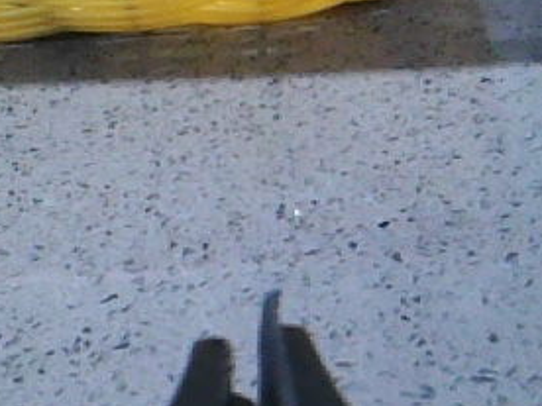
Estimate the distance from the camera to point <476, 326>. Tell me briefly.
Roughly 7.6 in.

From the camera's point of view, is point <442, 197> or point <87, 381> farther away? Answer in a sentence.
It's point <442, 197>.

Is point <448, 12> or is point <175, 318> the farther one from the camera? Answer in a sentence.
Point <448, 12> is the more distant one.

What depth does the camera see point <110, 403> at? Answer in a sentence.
The depth is 7.3 in.

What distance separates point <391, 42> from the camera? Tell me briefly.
11.1 in.

